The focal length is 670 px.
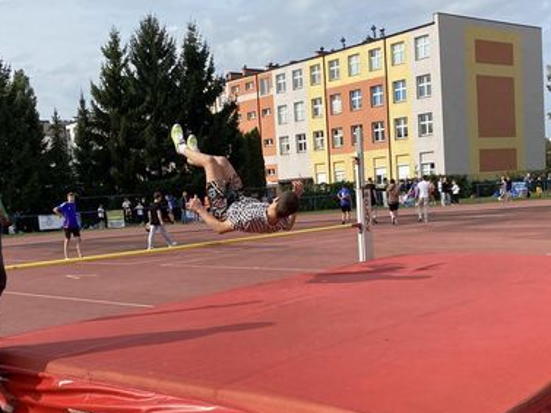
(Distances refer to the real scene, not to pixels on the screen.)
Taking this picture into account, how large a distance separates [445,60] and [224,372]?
48.0 m

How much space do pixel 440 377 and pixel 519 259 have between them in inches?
156

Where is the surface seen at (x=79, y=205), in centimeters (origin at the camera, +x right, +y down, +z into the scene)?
(-1182, -7, 4080)

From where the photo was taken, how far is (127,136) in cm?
4115

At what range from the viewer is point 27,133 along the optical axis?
40.7 metres

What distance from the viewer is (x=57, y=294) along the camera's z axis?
38.0 ft

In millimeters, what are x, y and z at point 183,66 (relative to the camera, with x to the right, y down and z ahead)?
(-5728, -8696, 42562)

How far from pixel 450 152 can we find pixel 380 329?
4667 cm

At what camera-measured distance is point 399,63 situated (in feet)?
168

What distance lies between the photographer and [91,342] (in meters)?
3.93

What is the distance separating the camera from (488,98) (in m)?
50.6

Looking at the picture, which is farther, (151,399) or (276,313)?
(276,313)

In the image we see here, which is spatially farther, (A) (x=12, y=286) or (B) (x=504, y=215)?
(B) (x=504, y=215)

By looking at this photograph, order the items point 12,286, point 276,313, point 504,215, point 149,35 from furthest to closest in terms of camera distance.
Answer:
point 149,35, point 504,215, point 12,286, point 276,313

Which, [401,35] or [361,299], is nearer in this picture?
[361,299]

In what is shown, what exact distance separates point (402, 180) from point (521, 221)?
94.5 feet

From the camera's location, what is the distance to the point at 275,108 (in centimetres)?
6221

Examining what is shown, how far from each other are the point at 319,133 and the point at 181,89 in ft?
61.9

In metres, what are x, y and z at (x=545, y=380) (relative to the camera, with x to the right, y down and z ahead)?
(1.05, 0.67, 2.57)

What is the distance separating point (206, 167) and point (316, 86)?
51973mm

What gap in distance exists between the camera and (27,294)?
38.8ft

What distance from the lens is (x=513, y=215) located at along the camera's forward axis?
85.2 ft

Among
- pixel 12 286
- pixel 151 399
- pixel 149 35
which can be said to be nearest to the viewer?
pixel 151 399
